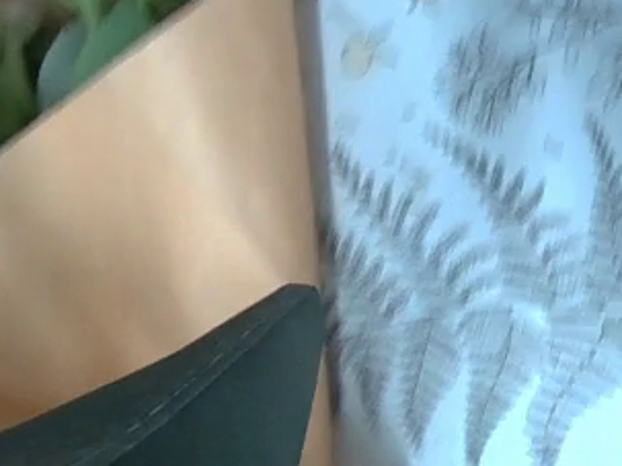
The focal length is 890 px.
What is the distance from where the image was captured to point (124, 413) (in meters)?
0.098

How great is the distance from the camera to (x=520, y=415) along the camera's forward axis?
0.240m

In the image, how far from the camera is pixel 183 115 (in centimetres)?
21.4

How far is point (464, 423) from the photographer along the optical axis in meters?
0.251

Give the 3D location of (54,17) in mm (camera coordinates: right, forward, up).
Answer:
(-62, 240, 54)

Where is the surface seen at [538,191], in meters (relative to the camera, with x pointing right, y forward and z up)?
(0.057, 0.216, 0.010)

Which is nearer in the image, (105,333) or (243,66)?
(243,66)

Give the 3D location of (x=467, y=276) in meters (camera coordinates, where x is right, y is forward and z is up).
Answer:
(0.042, 0.235, -0.012)

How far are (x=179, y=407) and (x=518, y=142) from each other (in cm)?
13.9

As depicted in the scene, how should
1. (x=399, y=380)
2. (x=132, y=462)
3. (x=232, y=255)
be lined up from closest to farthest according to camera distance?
(x=132, y=462) < (x=232, y=255) < (x=399, y=380)

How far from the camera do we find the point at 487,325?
0.237 metres

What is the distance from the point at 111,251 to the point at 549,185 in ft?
0.347

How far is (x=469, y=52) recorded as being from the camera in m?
0.215

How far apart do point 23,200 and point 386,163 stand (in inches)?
3.38

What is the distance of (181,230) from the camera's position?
0.224m

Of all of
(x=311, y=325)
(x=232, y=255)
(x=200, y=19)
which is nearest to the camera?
(x=311, y=325)

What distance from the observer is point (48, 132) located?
21.4cm

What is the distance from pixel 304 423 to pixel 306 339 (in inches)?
0.52

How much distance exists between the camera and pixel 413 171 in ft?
0.766

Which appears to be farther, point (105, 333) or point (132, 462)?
point (105, 333)

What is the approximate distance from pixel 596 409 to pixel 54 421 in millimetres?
165

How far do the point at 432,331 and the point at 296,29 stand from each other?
0.089 meters

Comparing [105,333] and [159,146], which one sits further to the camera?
[105,333]
